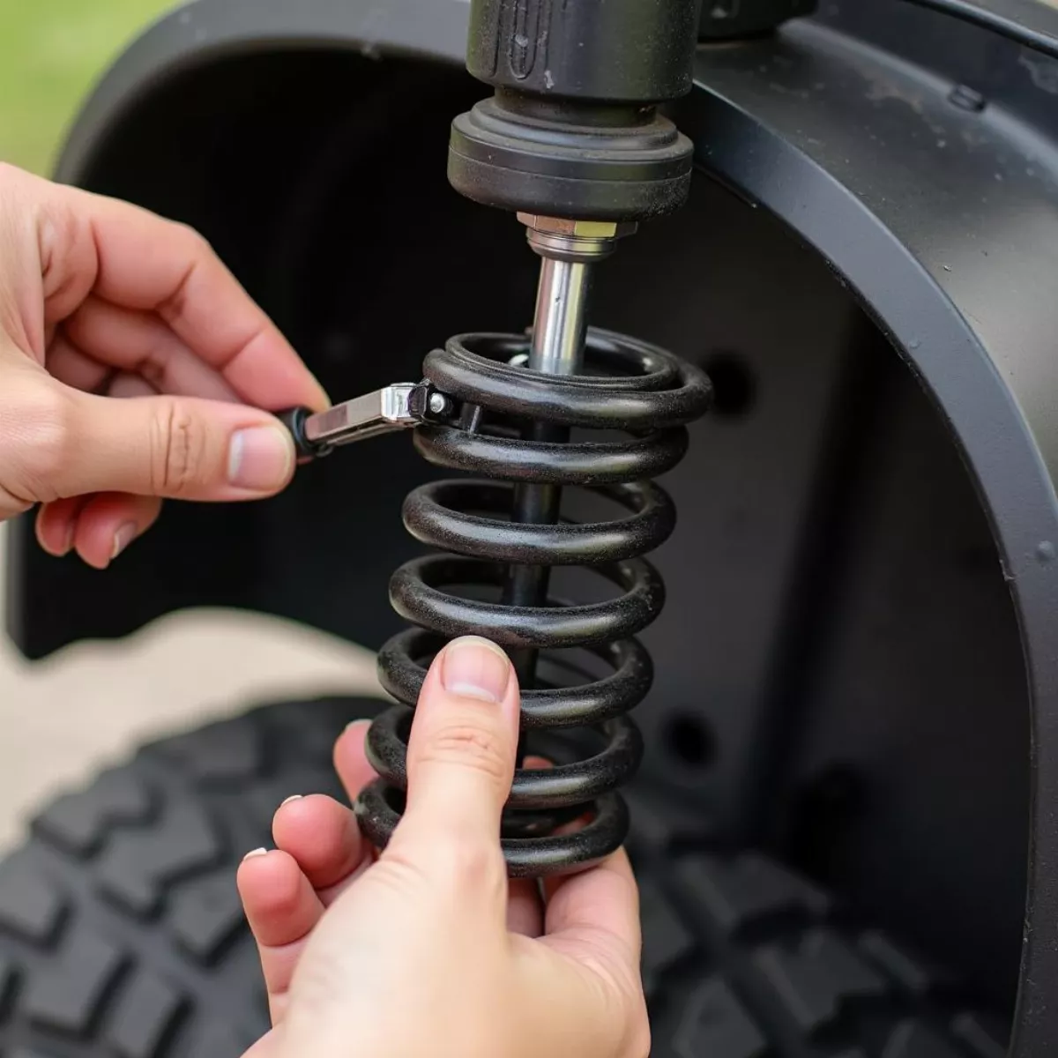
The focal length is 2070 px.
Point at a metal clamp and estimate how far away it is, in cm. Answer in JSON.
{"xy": [365, 418], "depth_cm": 46.2}
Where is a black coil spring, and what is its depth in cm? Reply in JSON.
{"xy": [501, 541], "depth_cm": 42.3}
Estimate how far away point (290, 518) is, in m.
0.65
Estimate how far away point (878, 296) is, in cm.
40.2
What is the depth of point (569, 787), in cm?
43.7
